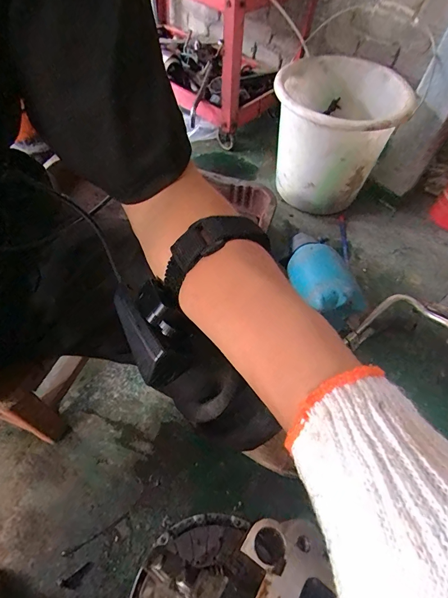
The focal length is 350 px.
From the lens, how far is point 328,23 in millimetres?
967

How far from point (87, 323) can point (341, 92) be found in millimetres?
884

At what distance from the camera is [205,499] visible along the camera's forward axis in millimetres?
607

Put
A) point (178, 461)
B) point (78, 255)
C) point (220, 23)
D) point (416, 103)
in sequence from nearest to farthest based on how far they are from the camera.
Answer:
point (78, 255) → point (178, 461) → point (416, 103) → point (220, 23)

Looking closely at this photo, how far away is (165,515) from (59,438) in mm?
245

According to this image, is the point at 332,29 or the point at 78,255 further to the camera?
the point at 332,29

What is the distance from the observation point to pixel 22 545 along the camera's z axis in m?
0.559

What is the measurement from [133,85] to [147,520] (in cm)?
62.7

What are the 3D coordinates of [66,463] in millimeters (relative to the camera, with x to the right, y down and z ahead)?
(-282, 295, 628)

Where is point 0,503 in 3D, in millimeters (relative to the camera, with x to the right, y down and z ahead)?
(-377, 345, 591)

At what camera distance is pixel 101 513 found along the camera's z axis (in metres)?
0.588

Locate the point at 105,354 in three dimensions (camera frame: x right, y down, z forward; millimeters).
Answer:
(-131, 61, 387)

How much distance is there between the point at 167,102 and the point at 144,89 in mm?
19

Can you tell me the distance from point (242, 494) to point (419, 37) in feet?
3.191

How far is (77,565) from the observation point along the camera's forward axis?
55.0 centimetres

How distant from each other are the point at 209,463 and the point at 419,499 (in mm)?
612

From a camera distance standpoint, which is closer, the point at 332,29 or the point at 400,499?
the point at 400,499

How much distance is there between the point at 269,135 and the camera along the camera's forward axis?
1.070m

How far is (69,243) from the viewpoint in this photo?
375 millimetres

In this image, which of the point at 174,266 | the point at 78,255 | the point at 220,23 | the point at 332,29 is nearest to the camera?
the point at 174,266

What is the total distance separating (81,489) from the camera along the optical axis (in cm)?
60.6

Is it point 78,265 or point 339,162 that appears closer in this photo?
point 78,265

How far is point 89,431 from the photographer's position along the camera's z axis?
668 millimetres
